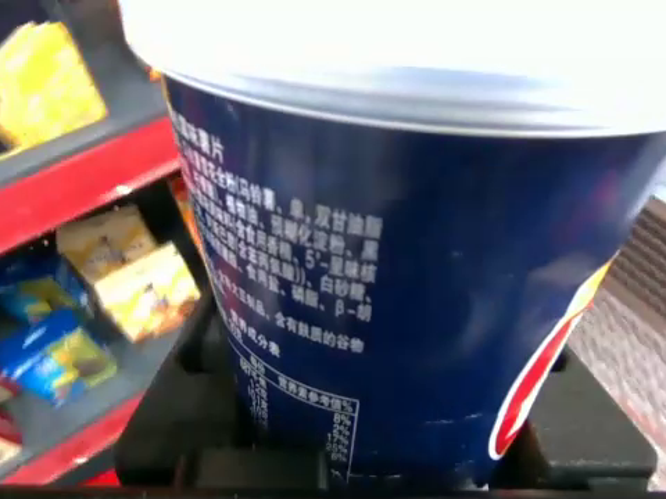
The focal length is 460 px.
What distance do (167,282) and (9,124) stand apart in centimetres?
31.2

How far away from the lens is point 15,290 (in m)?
0.591

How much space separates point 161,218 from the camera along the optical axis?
2.270ft

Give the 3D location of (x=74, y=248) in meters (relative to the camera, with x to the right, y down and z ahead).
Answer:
(-0.357, -0.001, 0.611)

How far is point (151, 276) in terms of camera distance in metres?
0.582

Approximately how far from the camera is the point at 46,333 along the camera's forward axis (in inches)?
21.39

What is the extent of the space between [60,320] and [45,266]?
0.095 meters

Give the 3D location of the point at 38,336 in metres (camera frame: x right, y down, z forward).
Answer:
(-0.361, 0.106, 0.542)

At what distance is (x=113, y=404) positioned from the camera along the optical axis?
2.087 feet

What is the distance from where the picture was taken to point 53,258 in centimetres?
60.8

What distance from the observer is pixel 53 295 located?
0.613 metres

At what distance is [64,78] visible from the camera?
300 mm

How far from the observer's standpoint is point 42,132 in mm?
312

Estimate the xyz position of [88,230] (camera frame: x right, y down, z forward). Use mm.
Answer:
(-341, -26, 618)

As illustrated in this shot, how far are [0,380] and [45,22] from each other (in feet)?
1.675
